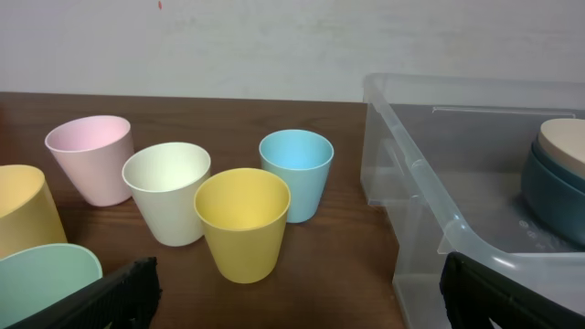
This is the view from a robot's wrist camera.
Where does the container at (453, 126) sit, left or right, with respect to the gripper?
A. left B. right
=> B
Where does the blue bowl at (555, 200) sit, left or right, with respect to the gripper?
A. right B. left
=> A
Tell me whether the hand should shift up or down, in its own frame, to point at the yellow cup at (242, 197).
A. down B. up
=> A
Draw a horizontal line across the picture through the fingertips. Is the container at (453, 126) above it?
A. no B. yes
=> B
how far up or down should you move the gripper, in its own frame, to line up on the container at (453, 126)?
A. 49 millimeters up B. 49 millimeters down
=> B
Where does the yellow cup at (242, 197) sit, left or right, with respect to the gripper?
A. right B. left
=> B
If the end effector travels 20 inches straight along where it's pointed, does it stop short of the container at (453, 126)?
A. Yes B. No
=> B
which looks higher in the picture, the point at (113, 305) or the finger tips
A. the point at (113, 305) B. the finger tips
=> B
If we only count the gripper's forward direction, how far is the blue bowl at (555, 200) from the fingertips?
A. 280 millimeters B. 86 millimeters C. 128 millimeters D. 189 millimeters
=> D
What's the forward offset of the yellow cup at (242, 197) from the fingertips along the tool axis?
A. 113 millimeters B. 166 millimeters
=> B
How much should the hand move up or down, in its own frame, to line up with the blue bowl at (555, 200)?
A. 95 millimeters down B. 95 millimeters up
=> A
